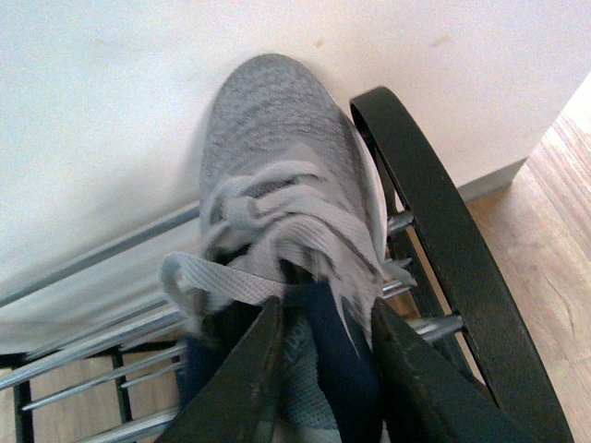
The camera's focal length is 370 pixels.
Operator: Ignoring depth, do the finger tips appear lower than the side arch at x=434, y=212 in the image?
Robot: yes
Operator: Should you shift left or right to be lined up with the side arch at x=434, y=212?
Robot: right
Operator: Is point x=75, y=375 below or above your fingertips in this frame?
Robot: below
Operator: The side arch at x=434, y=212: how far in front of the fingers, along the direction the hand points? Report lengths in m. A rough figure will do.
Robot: 0.04
